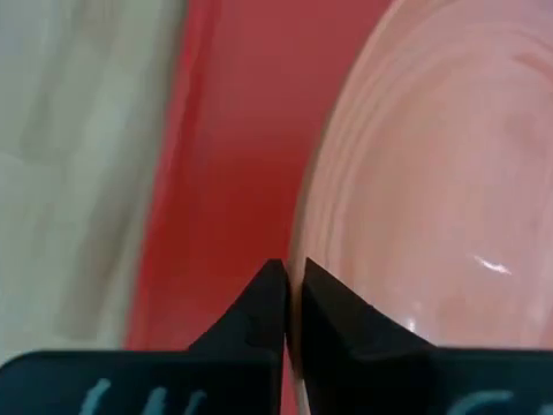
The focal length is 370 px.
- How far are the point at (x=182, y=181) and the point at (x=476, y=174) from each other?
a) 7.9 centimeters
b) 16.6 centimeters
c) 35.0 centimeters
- b) 16.6 centimeters
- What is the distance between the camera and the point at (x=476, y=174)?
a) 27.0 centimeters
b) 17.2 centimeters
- b) 17.2 centimeters
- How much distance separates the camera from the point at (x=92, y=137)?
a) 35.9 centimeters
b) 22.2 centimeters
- b) 22.2 centimeters
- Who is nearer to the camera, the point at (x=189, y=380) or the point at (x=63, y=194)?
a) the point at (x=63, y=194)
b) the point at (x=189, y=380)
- b) the point at (x=189, y=380)
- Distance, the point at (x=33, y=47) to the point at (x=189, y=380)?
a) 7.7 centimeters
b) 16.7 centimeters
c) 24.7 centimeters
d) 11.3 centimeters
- c) 24.7 centimeters
